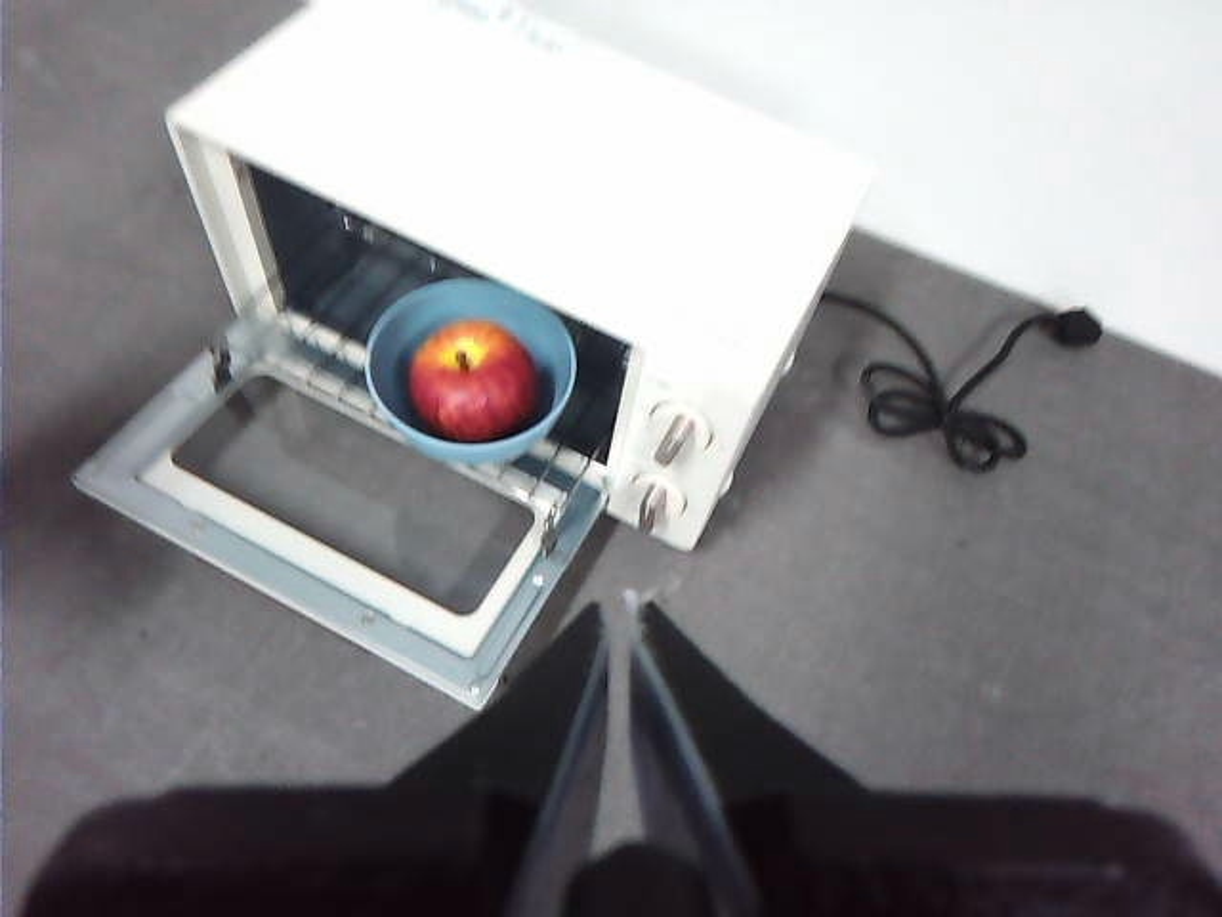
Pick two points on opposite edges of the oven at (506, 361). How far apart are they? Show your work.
Actual size ≈ 35.4 cm
Edges: (204, 226), (736, 464)
Size in pixels = √((736 - 204)² + (464 - 226)²) = 583 px
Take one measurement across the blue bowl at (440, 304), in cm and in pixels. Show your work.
Actual size ≈ 11.8 cm
Edges: (367, 371), (575, 371)
Size in pixels = 575 - 367 = 208 px
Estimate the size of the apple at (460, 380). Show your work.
Actual size ≈ 7.2 cm
Edges: (409, 380), (537, 380)
Size in pixels = 537 - 409 = 128 px
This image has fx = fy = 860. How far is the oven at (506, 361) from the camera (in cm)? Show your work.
Depth = focal length × actual size / size in pixels = 860 × 35.4 / 583 = 52.2 cm
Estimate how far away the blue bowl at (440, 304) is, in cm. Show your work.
Depth = focal length × actual size / size in pixels = 860 × 11.8 / 208 = 48.8 cm
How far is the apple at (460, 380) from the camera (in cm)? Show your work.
Depth = focal length × actual size / size in pixels = 860 × 7.2 / 128 = 48.4 cm
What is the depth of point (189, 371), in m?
0.57
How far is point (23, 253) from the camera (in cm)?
65.5
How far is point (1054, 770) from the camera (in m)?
0.56
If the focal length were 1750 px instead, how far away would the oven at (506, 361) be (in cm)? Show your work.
Depth = focal length × actual size / size in pixels = 1750 × 35.4 / 583 = 106.3 cm
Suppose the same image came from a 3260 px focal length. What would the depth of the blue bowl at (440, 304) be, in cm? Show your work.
Depth = focal length × actual size / size in pixels = 3260 × 11.8 / 208 = 184.9 cm
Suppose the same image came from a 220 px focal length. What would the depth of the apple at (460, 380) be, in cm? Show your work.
Depth = focal length × actual size / size in pixels = 220 × 7.2 / 128 = 12.4 cm
